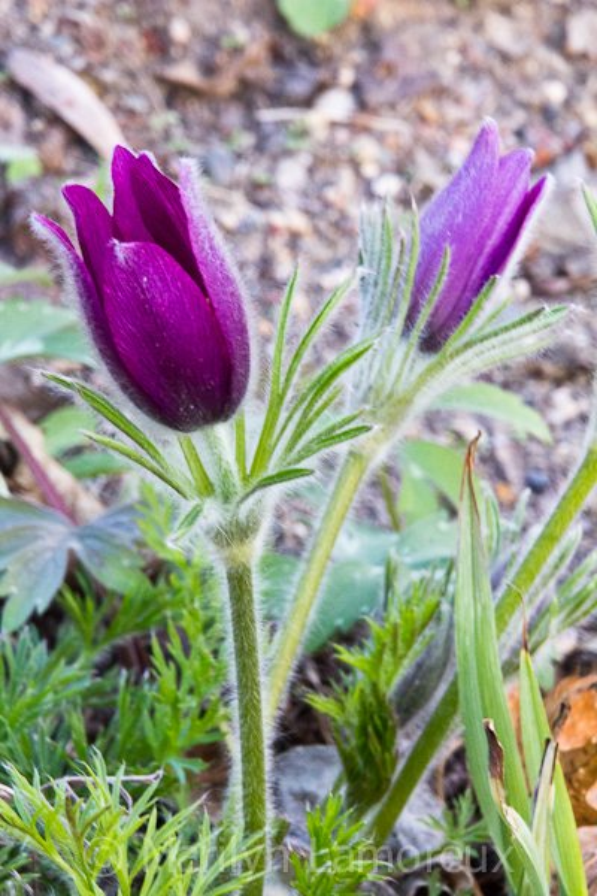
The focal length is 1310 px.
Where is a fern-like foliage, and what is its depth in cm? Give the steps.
Position in the image: (375, 689)
Edge pixels: (348, 805), (417, 581)
Size in pixels = √((417 - 348)² + (805 - 581)²) = 234 px
Real size ≈ 4.6 cm
Depth = focal length · real size / size in pixels = 1310 · 4.6 / 234 = 25.8 cm
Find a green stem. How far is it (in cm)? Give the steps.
Position in the image: (248, 701)
Edge pixels: (239, 545), (260, 892)
Size in pixels = √((260 - 239)² + (892 - 545)²) = 348 px
Real size ≈ 6.1 cm
Depth = focal length · real size / size in pixels = 1310 · 6.1 / 348 = 23.0 cm
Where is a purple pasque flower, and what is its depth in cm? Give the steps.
Position in the image: (157, 293)
Edge pixels: (115, 150), (208, 424)
Size in pixels = √((208 - 115)² + (424 - 150)²) = 289 px
Real size ≈ 4.6 cm
Depth = focal length · real size / size in pixels = 1310 · 4.6 / 289 = 20.9 cm
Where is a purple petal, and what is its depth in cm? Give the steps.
Position in the image: (217, 281)
Edge pixels: (184, 159), (241, 400)
Size in pixels = √((241 - 184)² + (400 - 159)²) = 248 px
Real size ≈ 3.9 cm
Depth = focal length · real size / size in pixels = 1310 · 3.9 / 248 = 20.6 cm
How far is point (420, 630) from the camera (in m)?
0.258
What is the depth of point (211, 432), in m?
0.221
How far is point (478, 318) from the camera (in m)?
0.244
